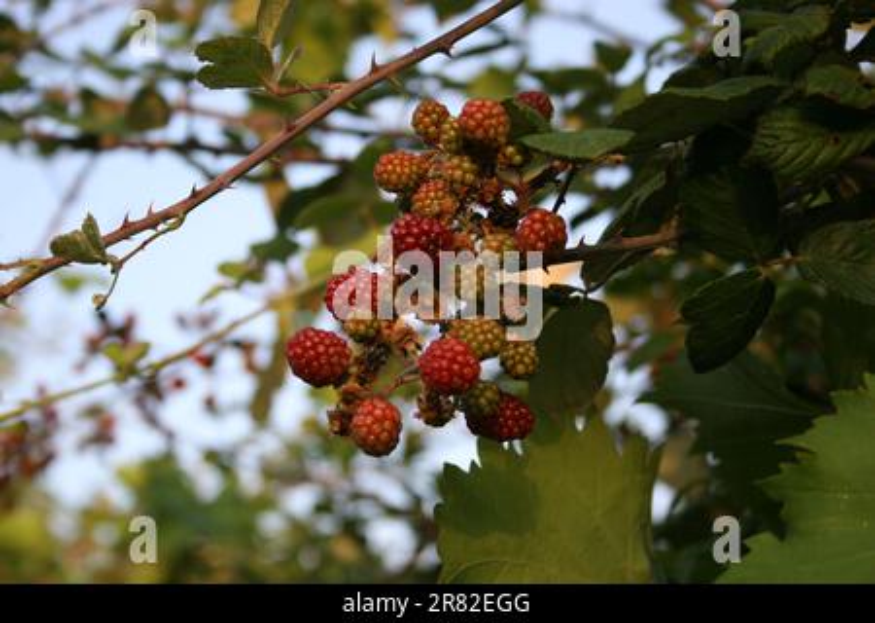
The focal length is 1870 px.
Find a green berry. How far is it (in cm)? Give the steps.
Position in the image: (479, 335)
Endpoints: (450, 324), (502, 345)
Size in the image = sqrt((502 - 450)**2 + (345 - 324)**2) = 56 px
True size ~ 1.2 cm
Distance = focal length * true size / size in the image = 1870 * 1.2 / 56 = 40.1 cm
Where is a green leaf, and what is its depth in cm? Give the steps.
Position in the image: (549, 511)
Endpoints: (440, 530), (650, 493)
Size in the image = sqrt((650 - 440)**2 + (530 - 493)**2) = 213 px
True size ~ 5.3 cm
Distance = focal length * true size / size in the image = 1870 * 5.3 / 213 = 46.5 cm
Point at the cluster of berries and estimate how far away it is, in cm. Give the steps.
Position in the image: (434, 224)
Endpoints: (380, 454), (496, 104)
Size in the image = sqrt((496 - 380)**2 + (454 - 104)**2) = 369 px
True size ~ 7.7 cm
Distance = focal length * true size / size in the image = 1870 * 7.7 / 369 = 39.0 cm
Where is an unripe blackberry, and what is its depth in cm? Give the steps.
Position in the image: (317, 357)
Endpoints: (286, 343), (347, 368)
Size in the image = sqrt((347 - 286)**2 + (368 - 343)**2) = 66 px
True size ~ 1.4 cm
Distance = focal length * true size / size in the image = 1870 * 1.4 / 66 = 39.7 cm
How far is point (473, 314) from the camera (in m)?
0.39
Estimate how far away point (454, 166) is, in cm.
39.0
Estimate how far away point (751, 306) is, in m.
0.41
